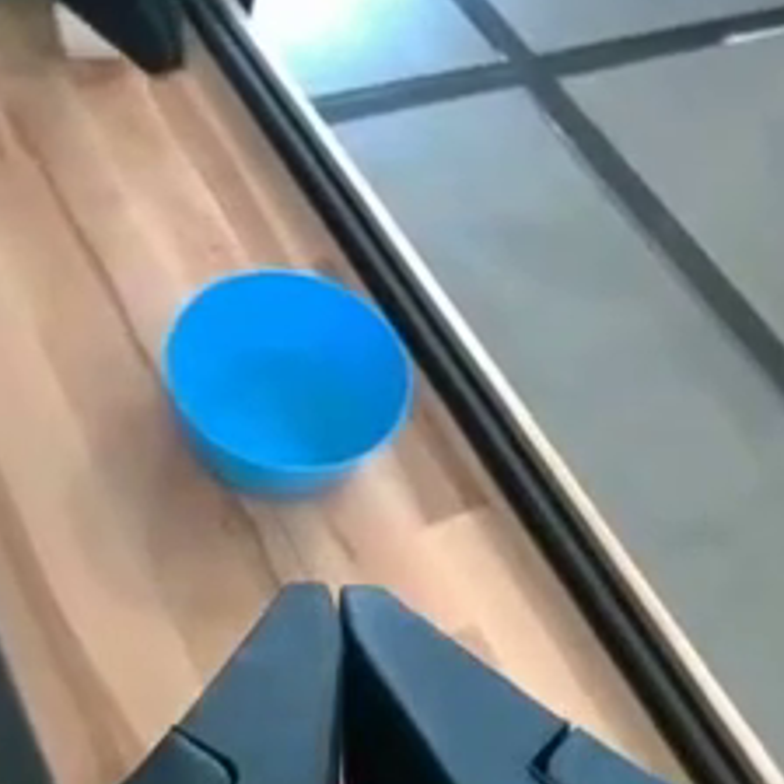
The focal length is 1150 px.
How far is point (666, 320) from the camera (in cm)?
187.9
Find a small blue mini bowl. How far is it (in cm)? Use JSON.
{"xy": [285, 383], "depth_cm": 59.8}
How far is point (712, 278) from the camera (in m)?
1.953
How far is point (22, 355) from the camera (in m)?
0.585
